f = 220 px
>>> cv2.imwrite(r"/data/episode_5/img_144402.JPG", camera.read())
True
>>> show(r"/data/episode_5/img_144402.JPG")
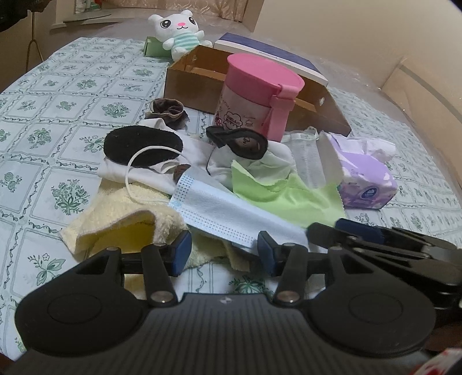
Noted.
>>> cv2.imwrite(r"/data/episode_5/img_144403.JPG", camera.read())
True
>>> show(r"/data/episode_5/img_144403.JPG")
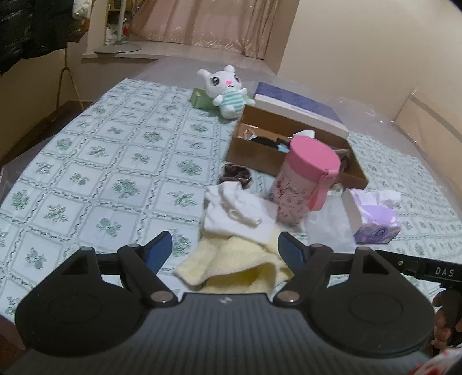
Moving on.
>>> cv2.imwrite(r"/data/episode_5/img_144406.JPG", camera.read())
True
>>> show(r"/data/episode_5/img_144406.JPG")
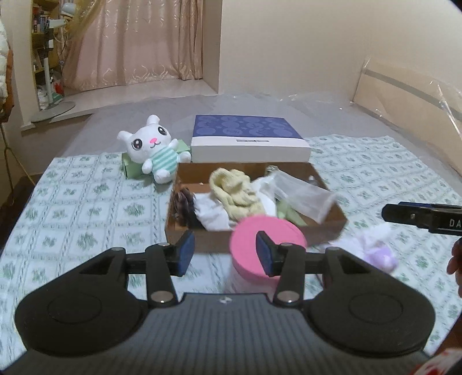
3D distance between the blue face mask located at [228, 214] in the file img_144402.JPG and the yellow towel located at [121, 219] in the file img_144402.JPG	0.08 m
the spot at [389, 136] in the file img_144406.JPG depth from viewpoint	0.98 m
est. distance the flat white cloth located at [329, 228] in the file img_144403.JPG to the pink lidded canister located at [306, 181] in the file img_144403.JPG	0.14 m
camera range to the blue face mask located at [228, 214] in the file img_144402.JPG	0.17 m
